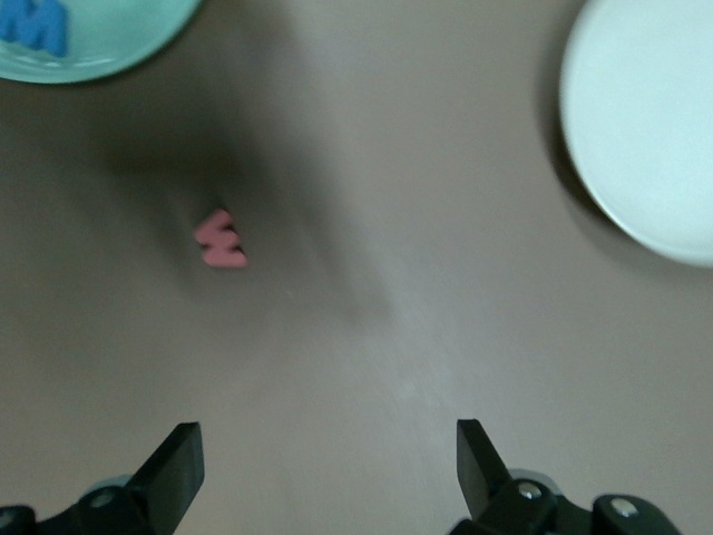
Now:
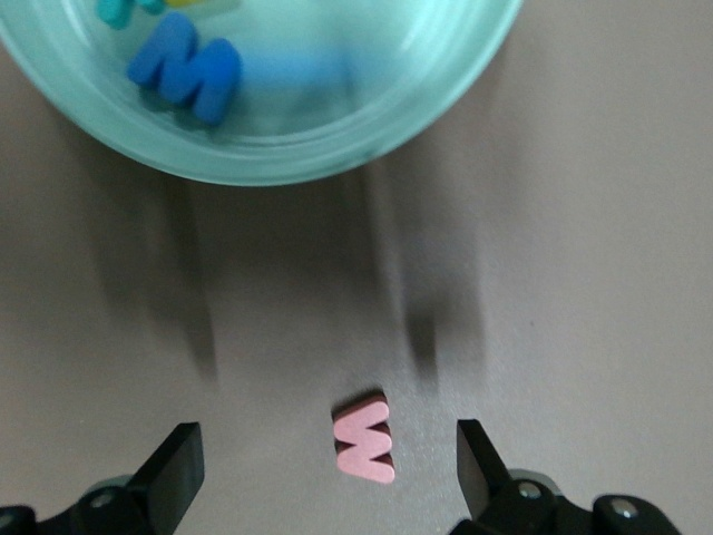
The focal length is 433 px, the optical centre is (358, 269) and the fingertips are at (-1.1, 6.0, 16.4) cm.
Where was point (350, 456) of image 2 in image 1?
[213, 254]
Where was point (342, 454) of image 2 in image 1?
[207, 253]
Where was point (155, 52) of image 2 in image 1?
[6, 15]
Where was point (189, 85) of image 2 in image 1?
[36, 30]
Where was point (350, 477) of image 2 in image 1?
[218, 268]
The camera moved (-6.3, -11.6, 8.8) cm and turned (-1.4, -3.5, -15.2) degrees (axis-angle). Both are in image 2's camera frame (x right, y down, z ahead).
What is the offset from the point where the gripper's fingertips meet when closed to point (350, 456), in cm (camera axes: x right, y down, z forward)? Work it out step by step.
In image 1: (213, 254)
Lens distortion: small
With the camera's turn undone = (213, 254) rotated by (1.4, 3.5, 15.2) degrees = (251, 210)
Parallax in y = 210 - 456 = -246 px
Pixels from centre = 210 - 269 = -59 px
Depth = (focal length * move down - pixels from centre * move ahead) / parallax = (433 * (-11.6) - (-59) * 8.8) / (-246) = (-5022.8 - (-519.2)) / (-246) = -4503.6 / (-246) = 18.3 cm
Right of the camera = (x - centre x) * depth / focal length = (350 - 358) * 18.3 / 433 = -0.3 cm
Down from the camera = (y - centre y) * depth / focal length = (456 - 269) * 18.3 / 433 = 7.9 cm
From the fingertips = (right, down, depth) - fingertips = (-0.3, 7.9, 18.3) - (-1.1, 6.0, 16.4) = (0.8, 1.9, 1.9) cm
Would closing now pinch that exact spot? no
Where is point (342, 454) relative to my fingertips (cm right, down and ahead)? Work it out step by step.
In image 1: (207, 253)
Lens distortion: small
With the camera's turn undone = (207, 253) rotated by (1.4, 3.5, 15.2) degrees = (246, 208)
Parallax in y = 208 - 454 = -246 px
Pixels from centre = 208 - 269 = -61 px
Depth = (focal length * move down - pixels from centre * move ahead) / parallax = (433 * (-11.6) - (-61) * 8.8) / (-246) = (-5022.8 - (-536.8)) / (-246) = -4486 / (-246) = 18.2 cm
Right of the camera = (x - centre x) * depth / focal length = (342 - 358) * 18.2 / 433 = -0.7 cm
Down from the camera = (y - centre y) * depth / focal length = (454 - 269) * 18.2 / 433 = 7.8 cm
From the fingertips = (right, down, depth) - fingertips = (-0.7, 7.8, 18.2) - (-1.1, 6.0, 16.4) = (0.4, 1.8, 1.8) cm
Would closing now pinch that exact spot? no
